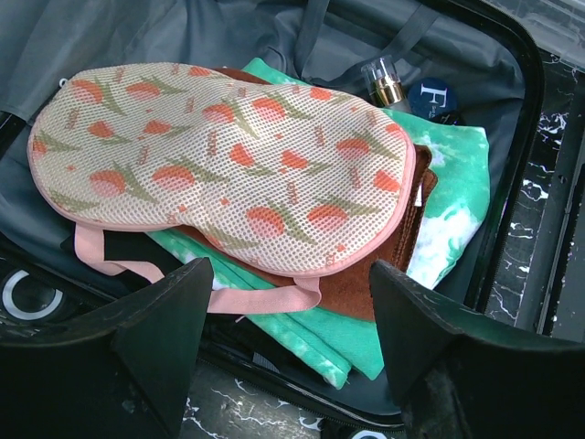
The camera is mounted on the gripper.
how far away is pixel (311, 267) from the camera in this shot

25.8 cm

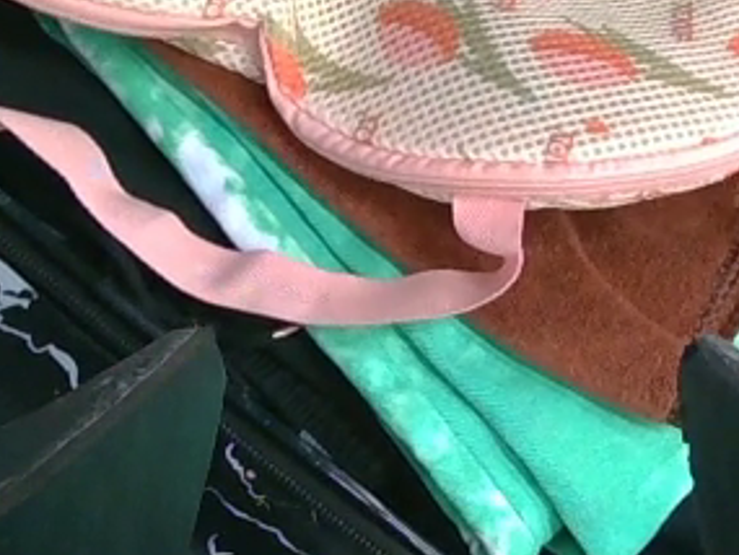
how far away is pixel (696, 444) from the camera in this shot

13.9 cm

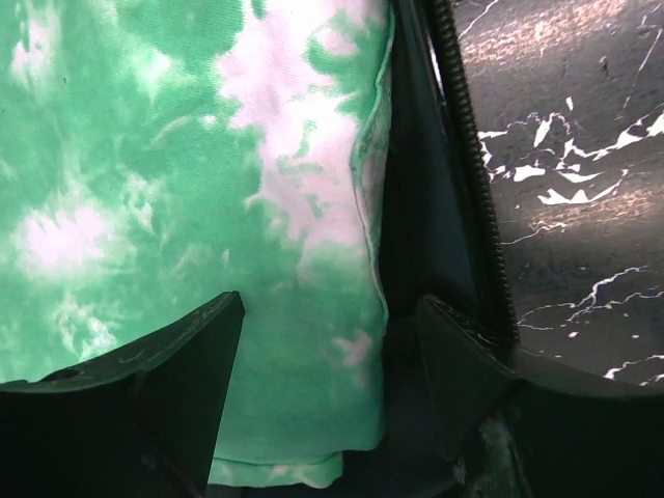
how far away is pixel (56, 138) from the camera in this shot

16.2 cm

